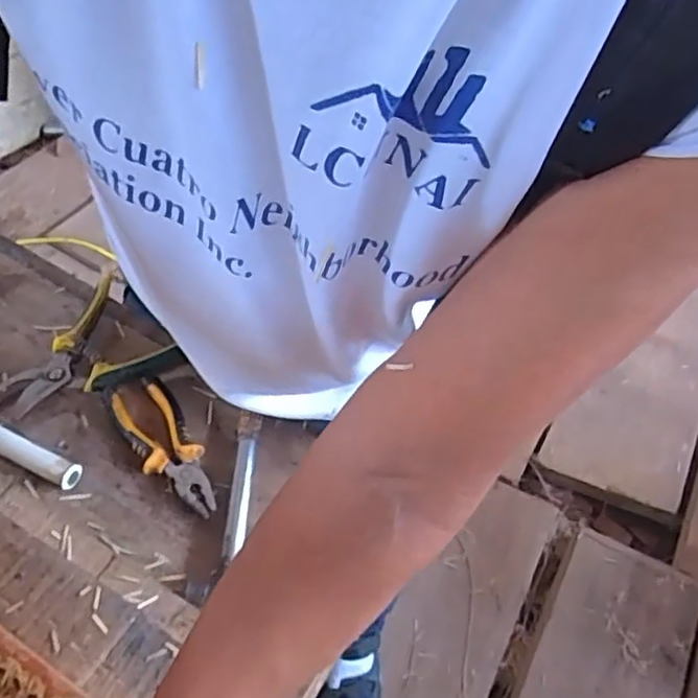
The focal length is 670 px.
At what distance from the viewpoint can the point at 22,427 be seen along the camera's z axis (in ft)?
2.095

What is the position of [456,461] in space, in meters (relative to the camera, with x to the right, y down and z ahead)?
(0.048, 0.050, 0.300)

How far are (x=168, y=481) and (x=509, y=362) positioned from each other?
0.452 metres

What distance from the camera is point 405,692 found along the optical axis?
3.848 feet

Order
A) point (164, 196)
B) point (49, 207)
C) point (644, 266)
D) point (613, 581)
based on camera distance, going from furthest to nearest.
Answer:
point (49, 207) → point (613, 581) → point (164, 196) → point (644, 266)

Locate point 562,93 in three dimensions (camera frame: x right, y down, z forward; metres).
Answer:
(0.061, -0.073, 0.193)

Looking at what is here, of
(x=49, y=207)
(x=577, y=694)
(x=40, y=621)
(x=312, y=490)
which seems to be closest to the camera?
(x=312, y=490)

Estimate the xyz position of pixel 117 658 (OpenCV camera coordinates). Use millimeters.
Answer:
(-159, 212, 461)

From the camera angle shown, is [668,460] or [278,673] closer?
[278,673]

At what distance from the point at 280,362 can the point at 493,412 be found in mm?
164

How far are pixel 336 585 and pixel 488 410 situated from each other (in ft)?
0.388

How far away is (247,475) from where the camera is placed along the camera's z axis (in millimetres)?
620

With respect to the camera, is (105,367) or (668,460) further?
(668,460)

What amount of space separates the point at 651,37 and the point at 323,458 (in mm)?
241

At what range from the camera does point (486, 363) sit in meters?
0.260

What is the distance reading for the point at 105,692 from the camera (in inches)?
17.70

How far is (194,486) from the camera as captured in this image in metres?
0.610

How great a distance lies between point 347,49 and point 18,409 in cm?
56.4

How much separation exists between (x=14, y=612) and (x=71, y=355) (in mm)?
280

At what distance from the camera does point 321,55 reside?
0.670 ft

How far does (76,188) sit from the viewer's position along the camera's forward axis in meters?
1.900

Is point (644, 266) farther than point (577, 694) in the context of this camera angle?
No

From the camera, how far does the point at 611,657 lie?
1.224 m
